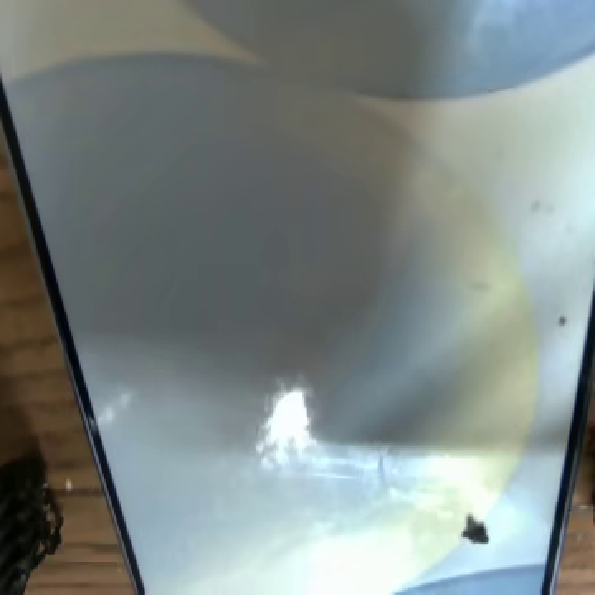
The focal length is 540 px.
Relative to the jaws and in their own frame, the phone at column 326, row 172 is 0 cm right, 6 cm up and 0 cm back.
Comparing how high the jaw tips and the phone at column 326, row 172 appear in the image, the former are lower.
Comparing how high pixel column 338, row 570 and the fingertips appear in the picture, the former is lower.
